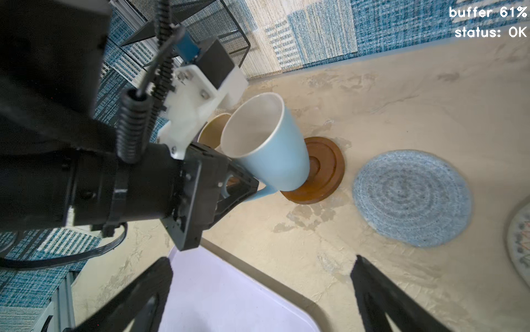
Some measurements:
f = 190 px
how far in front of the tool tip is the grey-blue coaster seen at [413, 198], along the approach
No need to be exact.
About 10 cm
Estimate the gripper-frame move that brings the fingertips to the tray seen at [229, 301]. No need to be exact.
4 cm to the left, then 19 cm down, then 9 cm forward
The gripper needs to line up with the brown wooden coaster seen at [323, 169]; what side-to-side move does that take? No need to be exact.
10 cm to the right
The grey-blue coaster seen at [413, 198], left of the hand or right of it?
Right
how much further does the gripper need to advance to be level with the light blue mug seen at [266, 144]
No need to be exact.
About 11 cm
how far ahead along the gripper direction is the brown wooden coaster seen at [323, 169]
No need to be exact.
About 18 cm
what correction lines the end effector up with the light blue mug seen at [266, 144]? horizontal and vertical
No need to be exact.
1 cm to the right, then 2 cm up
